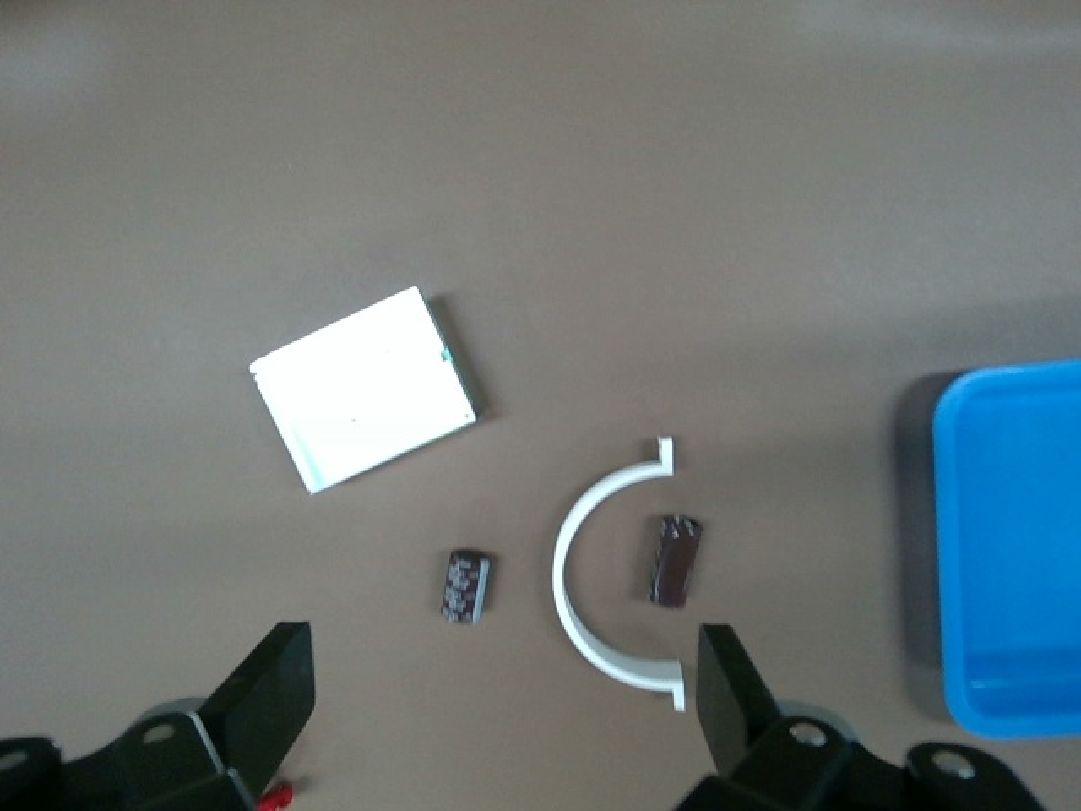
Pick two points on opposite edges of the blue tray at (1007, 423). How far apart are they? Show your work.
True span ≈ 26.1 cm
Edge pixels: (1006, 367), (1006, 735)
Span in pixels = 735 − 367 = 368 px
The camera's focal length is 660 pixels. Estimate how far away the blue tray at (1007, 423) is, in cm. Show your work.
Depth = focal length × true span ÷ span in pixels = 660 × 26.1 ÷ 368 = 46.8 cm
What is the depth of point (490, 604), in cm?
49.8
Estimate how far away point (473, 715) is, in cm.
50.8
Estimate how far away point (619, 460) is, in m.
0.483
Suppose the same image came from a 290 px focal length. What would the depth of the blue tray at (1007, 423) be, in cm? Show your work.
Depth = focal length × true span ÷ span in pixels = 290 × 26.1 ÷ 368 = 20.6 cm
